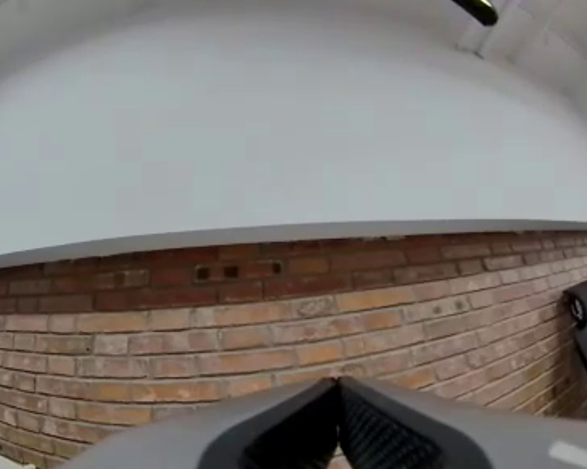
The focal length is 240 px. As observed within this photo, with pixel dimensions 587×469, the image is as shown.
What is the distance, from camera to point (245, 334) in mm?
568

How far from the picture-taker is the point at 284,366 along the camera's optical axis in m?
0.535

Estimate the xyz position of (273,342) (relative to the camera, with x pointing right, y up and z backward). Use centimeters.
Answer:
(-5.4, -26.5, -56.1)

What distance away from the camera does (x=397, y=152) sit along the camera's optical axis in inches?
26.42

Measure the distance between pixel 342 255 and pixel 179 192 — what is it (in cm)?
45.6

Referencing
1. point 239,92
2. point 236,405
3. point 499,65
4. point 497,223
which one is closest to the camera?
point 236,405

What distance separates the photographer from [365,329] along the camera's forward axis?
58.0 cm

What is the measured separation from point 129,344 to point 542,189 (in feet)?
4.999

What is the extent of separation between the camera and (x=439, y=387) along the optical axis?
1.651ft

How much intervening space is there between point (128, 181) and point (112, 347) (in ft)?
1.429

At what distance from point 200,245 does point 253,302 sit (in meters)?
0.196

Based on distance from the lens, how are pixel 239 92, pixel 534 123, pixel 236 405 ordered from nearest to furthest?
pixel 236 405 < pixel 239 92 < pixel 534 123

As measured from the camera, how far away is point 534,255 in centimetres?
70.8

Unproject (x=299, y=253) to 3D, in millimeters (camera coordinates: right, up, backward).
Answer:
(15, -53, -670)

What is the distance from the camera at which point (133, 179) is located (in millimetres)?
585

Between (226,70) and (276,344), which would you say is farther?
(226,70)

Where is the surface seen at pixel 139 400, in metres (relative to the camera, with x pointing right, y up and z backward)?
(-0.399, -0.399, -0.479)

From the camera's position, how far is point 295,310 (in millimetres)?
599

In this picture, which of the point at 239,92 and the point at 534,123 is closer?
the point at 239,92

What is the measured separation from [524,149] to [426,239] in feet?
2.437

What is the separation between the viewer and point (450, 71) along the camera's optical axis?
1.001 metres

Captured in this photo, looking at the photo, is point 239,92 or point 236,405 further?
point 239,92

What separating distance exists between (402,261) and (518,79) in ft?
6.263
